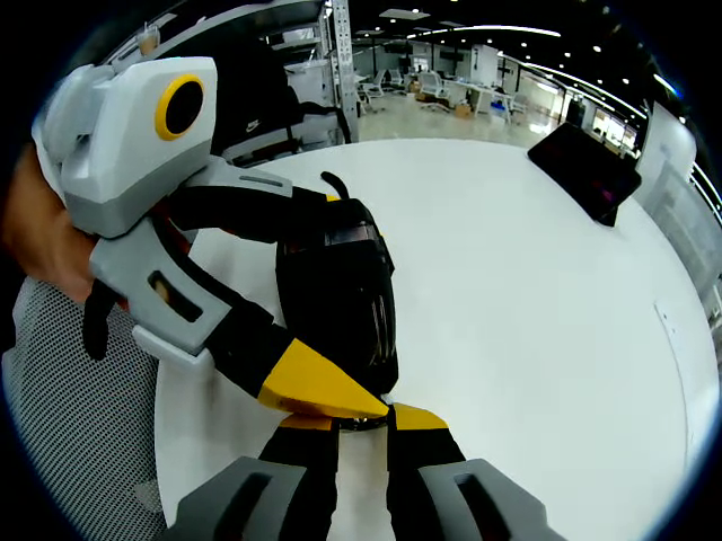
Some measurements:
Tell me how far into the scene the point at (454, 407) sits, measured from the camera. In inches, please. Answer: 4.8
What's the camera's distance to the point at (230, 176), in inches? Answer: 4.4
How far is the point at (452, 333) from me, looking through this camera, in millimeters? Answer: 153
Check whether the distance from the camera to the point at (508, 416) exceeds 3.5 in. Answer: Yes.
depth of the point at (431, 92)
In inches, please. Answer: 120.5
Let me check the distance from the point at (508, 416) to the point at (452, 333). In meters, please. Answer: 0.070
